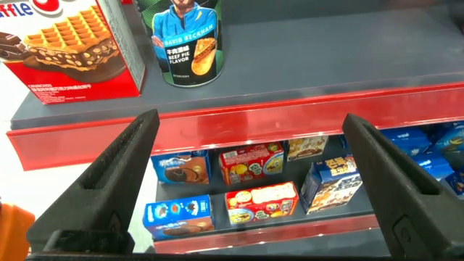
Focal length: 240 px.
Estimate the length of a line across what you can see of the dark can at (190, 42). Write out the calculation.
Real size ≈ 6.0 cm
Edge pixels: (152, 44), (221, 42)
Size in pixels = √((221 - 152)² + (44 - 42)²) = 69 px
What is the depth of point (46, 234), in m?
0.06
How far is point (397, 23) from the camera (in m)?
0.29
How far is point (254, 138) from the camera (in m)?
0.23
